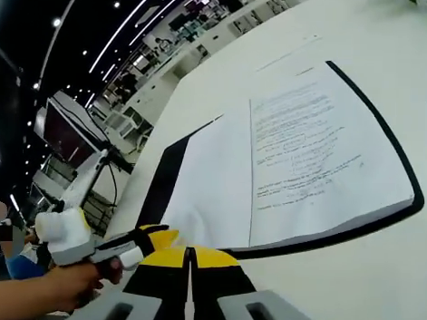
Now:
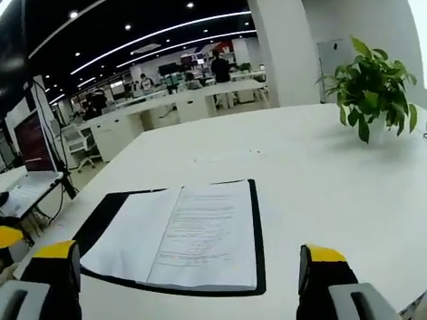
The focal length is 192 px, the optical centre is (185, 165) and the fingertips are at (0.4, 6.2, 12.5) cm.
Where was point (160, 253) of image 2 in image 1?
[256, 192]
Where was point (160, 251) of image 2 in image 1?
[255, 189]
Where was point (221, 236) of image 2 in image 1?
[334, 134]
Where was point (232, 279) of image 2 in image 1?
[382, 194]
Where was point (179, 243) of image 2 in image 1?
[278, 166]
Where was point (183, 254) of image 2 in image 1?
[291, 180]
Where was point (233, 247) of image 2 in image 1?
[359, 144]
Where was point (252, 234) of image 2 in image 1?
[373, 117]
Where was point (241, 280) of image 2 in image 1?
[394, 192]
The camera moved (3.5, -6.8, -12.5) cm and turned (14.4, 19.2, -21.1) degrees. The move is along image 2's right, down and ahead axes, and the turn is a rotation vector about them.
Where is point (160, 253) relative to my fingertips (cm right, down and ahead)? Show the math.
In image 1: (256, 192)
Lens distortion: small
With the camera's turn undone = (256, 192) rotated by (-14.4, -19.2, 21.1) degrees = (169, 254)
Shift in x = 169 - 160 = 9 px, too small to triangulate
Depth ~ 34.4 cm
Right of the camera ~ -5.1 cm
Down from the camera ~ 17.2 cm
Offset = (right, down, depth) - fingertips = (-5.1, 17.2, 34.4) - (0.4, 6.2, 12.5) = (-5.5, 11.0, 21.9) cm
Between the fingers? no
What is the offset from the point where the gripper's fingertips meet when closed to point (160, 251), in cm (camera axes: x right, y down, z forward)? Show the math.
In image 1: (255, 189)
Lens distortion: small
With the camera's turn undone = (255, 189) rotated by (-14.4, -19.2, 21.1) degrees = (169, 250)
Shift in x = 169 - 160 = 9 px, too small to triangulate
Depth ~ 34.9 cm
Right of the camera ~ -5.1 cm
Down from the camera ~ 17.0 cm
Offset = (right, down, depth) - fingertips = (-5.1, 17.0, 34.9) - (0.4, 6.2, 12.5) = (-5.5, 10.8, 22.4) cm
Between the fingers? no
